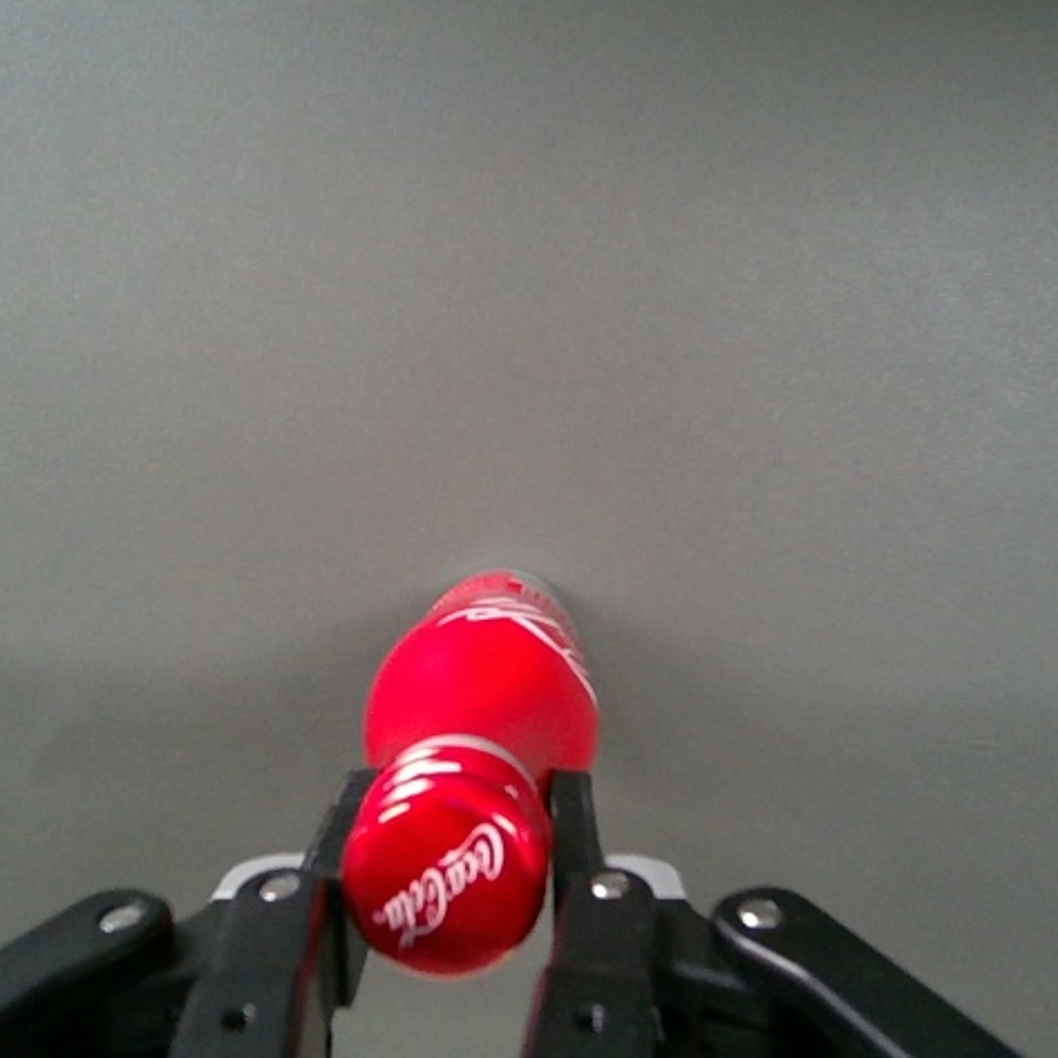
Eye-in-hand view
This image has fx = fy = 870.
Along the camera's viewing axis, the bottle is 6.5 inches out.
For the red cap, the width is 1.1 inches.
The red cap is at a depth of 4.7 inches.
